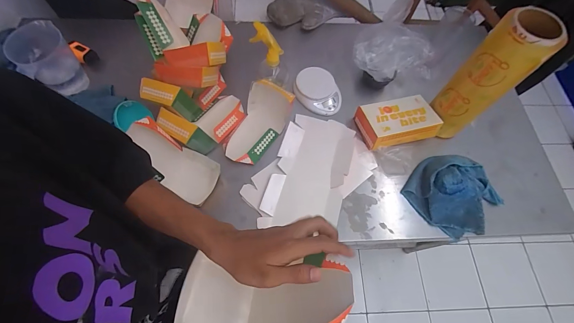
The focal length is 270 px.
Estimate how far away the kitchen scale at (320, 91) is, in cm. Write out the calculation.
Opposite edges: (318, 67), (318, 114)
Physical size ~ 13.4 cm
Apparent size = 114 - 67 = 47 px
Depth = focal length * physical size / apparent size = 270 * 13.4 / 47 = 77.0 cm
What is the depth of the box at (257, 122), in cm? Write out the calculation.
Opposite edges: (277, 85), (244, 163)
Physical size ~ 21.3 cm
Apparent size = sqrt((277 - 244)**2 + (163 - 85)**2) = 85 px
Depth = focal length * physical size / apparent size = 270 * 21.3 / 85 = 67.7 cm
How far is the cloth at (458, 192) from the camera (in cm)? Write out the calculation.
Opposite edges: (405, 182), (484, 233)
Physical size ~ 22.5 cm
Apparent size = sqrt((484 - 405)**2 + (233 - 182)**2) = 94 px
Depth = focal length * physical size / apparent size = 270 * 22.5 / 94 = 64.6 cm
